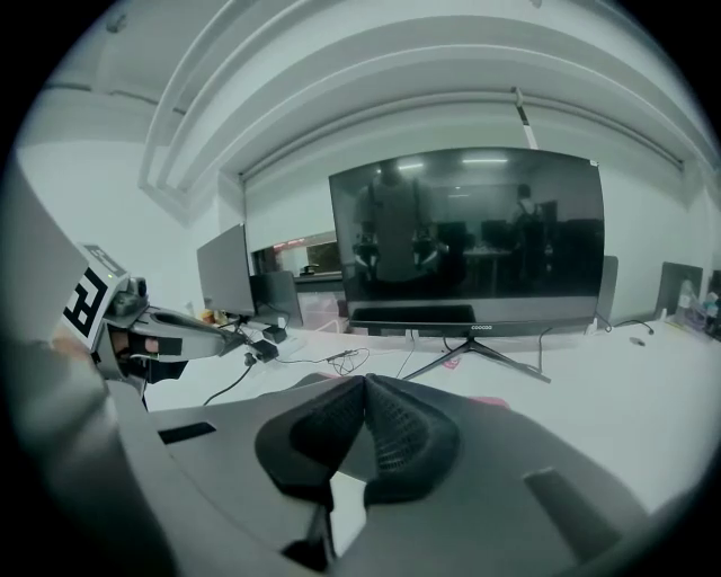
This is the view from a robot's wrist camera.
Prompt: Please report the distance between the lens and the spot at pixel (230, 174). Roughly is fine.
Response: 960mm from the camera.

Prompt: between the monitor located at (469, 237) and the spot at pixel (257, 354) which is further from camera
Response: The spot at pixel (257, 354).

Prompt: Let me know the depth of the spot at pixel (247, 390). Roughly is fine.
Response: Depth: 346mm.

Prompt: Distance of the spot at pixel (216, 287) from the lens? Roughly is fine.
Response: Approximately 737mm.

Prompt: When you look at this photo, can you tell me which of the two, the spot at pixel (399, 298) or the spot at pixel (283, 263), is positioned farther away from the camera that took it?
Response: the spot at pixel (283, 263)

